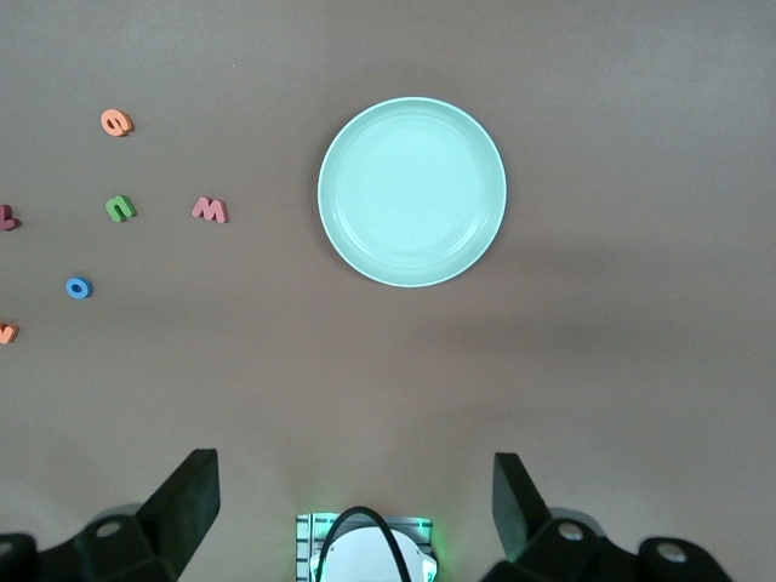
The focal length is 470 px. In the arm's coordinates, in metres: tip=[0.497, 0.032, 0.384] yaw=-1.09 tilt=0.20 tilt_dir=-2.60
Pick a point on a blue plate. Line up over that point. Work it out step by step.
Blue plate: pixel (414, 181)
Going straight down, the gripper lands at: (373, 239)
Offset right in the image ≈ 0.045 m
Offset up in the image ≈ 0.063 m
Image right, in the arm's axes = (cos(yaw), sin(yaw)) = (cos(-1.09), sin(-1.09)) = (0.462, -0.887)
Image up, in the arm's axes = (-sin(yaw), cos(yaw)) = (0.887, 0.462)
Move = offset right * image right + offset up * image up = 0.045 * (0.462, -0.887) + 0.063 * (0.887, 0.462) = (0.077, -0.011) m
Goal = tip + move = (0.497, 0.032) + (0.077, -0.011) = (0.574, 0.021) m
Length of the move = sqrt(0.077^2 + (-0.011)^2) = 0.078 m
Already lined up (within 0.02 m)? 0.078 >= 0.02, so no
